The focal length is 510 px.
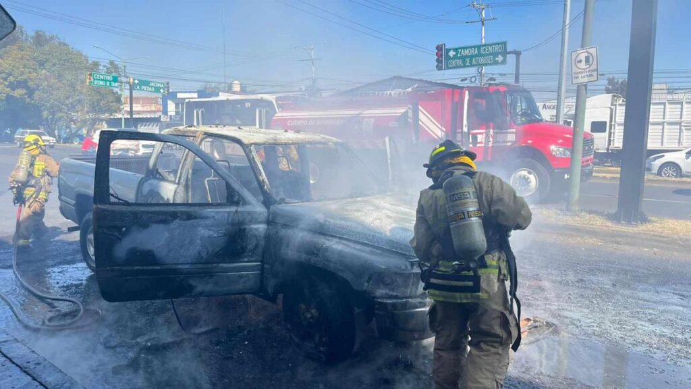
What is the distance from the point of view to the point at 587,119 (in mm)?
23953

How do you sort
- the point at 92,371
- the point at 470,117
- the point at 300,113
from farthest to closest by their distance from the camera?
1. the point at 300,113
2. the point at 470,117
3. the point at 92,371

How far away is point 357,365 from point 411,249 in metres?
0.99

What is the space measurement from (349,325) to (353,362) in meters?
0.37

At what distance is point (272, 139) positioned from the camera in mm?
4512

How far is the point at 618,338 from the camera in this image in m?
4.21

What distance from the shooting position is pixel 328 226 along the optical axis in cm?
355

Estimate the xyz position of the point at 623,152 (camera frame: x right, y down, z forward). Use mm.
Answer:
(4933, -737, 8992)

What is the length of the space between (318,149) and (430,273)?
2.49m

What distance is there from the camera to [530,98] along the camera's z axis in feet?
40.5

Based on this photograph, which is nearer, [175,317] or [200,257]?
[200,257]

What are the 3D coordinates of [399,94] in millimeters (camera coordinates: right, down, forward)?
(1455, -2685, 13562)

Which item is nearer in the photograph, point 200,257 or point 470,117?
point 200,257

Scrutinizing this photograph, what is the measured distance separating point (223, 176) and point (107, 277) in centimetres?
111

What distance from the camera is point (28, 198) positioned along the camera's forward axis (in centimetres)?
715

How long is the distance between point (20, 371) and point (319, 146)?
3.04 meters

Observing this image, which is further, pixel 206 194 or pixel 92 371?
pixel 206 194

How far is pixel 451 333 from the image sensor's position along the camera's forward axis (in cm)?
292

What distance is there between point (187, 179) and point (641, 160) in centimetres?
780

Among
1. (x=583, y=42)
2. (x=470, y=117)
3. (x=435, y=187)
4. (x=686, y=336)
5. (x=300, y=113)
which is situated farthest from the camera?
(x=300, y=113)

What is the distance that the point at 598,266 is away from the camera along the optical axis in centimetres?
649

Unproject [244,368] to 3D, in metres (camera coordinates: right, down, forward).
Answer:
(-0.72, 1.24, 3.61)

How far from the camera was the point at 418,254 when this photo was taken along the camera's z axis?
2.94 metres
